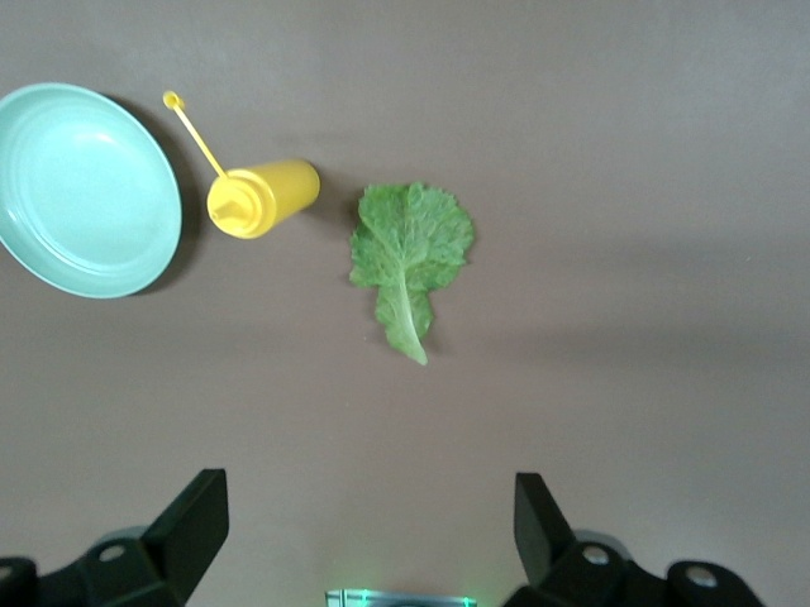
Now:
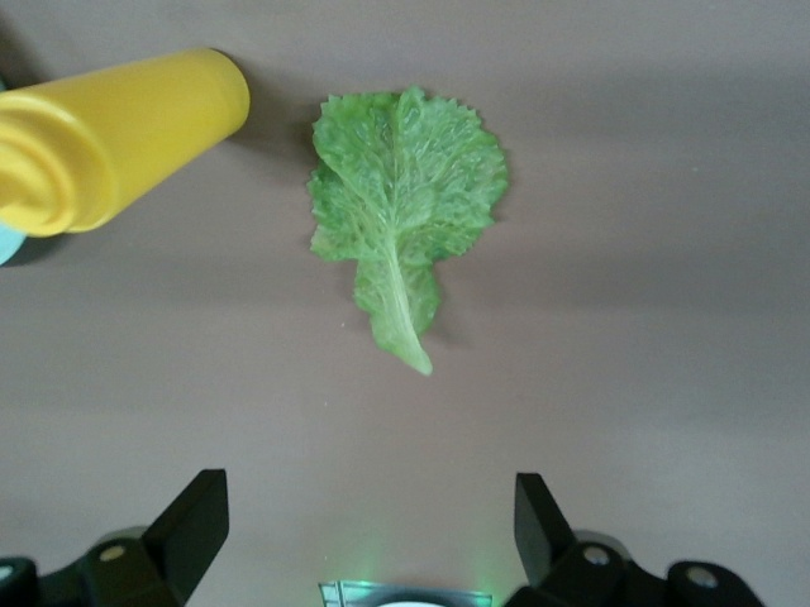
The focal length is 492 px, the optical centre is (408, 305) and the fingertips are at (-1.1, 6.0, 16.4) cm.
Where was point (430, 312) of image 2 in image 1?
[426, 324]
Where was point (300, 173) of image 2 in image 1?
[345, 232]
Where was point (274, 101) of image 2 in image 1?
[334, 189]
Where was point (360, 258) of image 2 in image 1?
[381, 284]
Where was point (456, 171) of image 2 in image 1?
[442, 230]
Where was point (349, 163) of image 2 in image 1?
[378, 223]
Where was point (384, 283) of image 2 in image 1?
[396, 301]
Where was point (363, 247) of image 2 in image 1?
[384, 277]
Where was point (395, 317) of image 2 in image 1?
[403, 323]
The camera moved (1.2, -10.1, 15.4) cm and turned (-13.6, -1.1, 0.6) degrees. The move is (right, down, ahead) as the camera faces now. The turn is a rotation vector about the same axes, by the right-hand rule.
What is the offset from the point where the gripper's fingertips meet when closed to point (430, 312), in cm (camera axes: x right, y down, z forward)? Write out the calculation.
Same point in image 1: (426, 324)
Lens distortion: small
With the camera's turn undone = (426, 324) rotated by (13.6, 1.1, -0.6) degrees = (436, 206)
Parallax in y = 206 - 312 = -106 px
Pixels from centre = 206 - 305 = -99 px
Depth = (focal length * move down - pixels from centre * move ahead) / parallax = (492 * (-10.1) - (-99) * 15.4) / (-106) = (-4969.2 - (-1524.6)) / (-106) = -3444.6 / (-106) = 32.5 cm
Right of the camera = (x - centre x) * depth / focal length = (430 - 408) * 32.5 / 492 = 1.5 cm
Down from the camera = (y - centre y) * depth / focal length = (312 - 305) * 32.5 / 492 = 0.5 cm
Offset = (right, down, depth) - fingertips = (1.5, 0.5, 32.5) - (-1.1, 6.0, 16.4) = (2.6, -5.5, 16.1) cm
Between the fingers? no
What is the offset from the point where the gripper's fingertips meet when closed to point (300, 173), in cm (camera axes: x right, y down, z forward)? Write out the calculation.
Same point in image 1: (345, 232)
Lens distortion: small
With the camera's turn undone = (345, 232) rotated by (13.6, 1.1, -0.6) degrees = (349, 107)
Parallax in y = 107 - 173 = -66 px
Pixels from centre = 107 - 305 = -198 px
Depth = (focal length * move down - pixels from centre * move ahead) / parallax = (492 * (-10.1) - (-198) * 15.4) / (-66) = (-4969.2 - (-3049.2)) / (-66) = -1920 / (-66) = 29.1 cm
Right of the camera = (x - centre x) * depth / focal length = (300 - 408) * 29.1 / 492 = -6.4 cm
Down from the camera = (y - centre y) * depth / focal length = (173 - 305) * 29.1 / 492 = -7.8 cm
Offset = (right, down, depth) - fingertips = (-6.4, -7.8, 29.1) - (-1.1, 6.0, 16.4) = (-5.3, -13.8, 12.7) cm
Between the fingers? no
